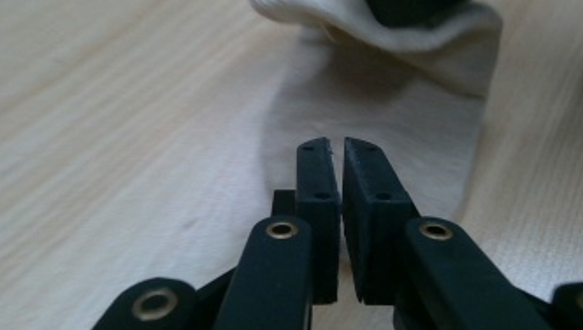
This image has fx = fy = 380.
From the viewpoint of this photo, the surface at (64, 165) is 14.7 centimetres away.
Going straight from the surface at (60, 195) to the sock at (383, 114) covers 12.7 centimetres.
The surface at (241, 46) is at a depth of 18.0 centimetres.
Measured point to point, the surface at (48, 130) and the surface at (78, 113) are 1.3 centimetres apart.
